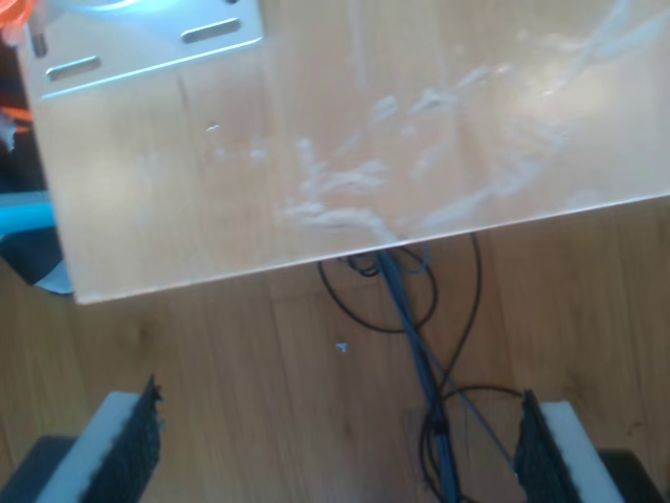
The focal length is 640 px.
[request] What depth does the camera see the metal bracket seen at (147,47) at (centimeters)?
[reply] Depth: 32.5 centimeters.
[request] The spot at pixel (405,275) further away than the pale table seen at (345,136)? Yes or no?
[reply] Yes
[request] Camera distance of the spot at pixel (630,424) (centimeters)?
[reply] 106.1 centimeters.
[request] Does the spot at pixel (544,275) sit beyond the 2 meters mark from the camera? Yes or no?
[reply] No
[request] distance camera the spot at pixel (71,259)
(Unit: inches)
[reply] Roughly 14.0 inches from the viewpoint.
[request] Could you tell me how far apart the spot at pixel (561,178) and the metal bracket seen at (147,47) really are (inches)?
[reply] Looks like 8.5 inches.
